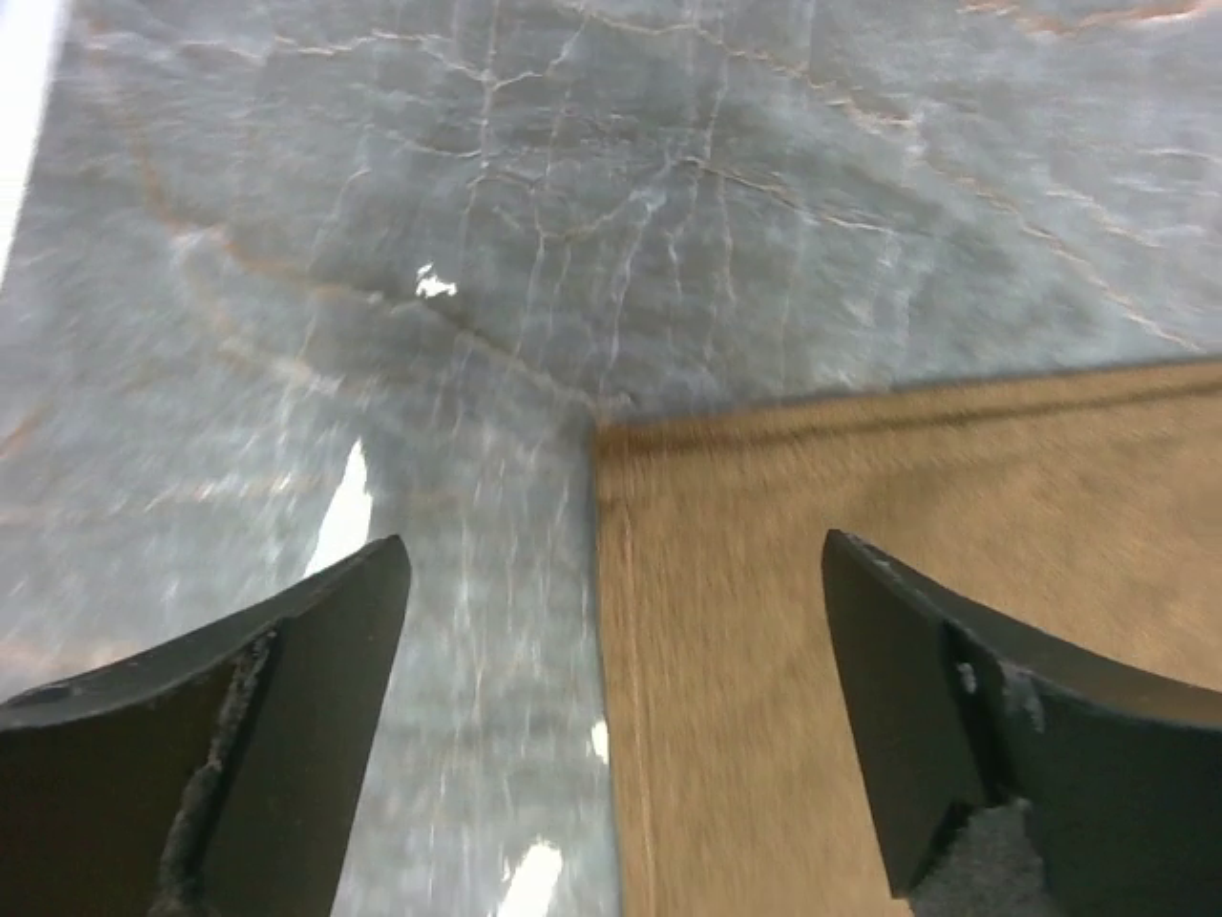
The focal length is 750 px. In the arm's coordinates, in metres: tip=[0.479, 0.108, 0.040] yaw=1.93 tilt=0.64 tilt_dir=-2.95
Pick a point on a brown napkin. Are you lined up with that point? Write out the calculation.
Brown napkin: pixel (1058, 497)
Spot straight below the gripper: (601, 512)
Gap right in the picture ≈ 0.117 m
Gap up in the picture ≈ -0.002 m
Picture right, in the arm's axes = (cos(yaw), sin(yaw)) = (cos(1.93), sin(1.93)) = (-0.352, 0.936)
Picture up, in the arm's axes = (-sin(yaw), cos(yaw)) = (-0.936, -0.352)
Move = gap right · picture right + gap up · picture up = 0.117 · (-0.352, 0.936) + (-0.002) · (-0.936, -0.352) = (-0.039, 0.110) m
Goal = tip + move = (0.479, 0.108) + (-0.039, 0.110) = (0.440, 0.218) m
Length of the move = √((-0.039)² + 0.110²) = 0.117 m
Lined up (within 0.02 m)? 0.117 ≥ 0.02, so no
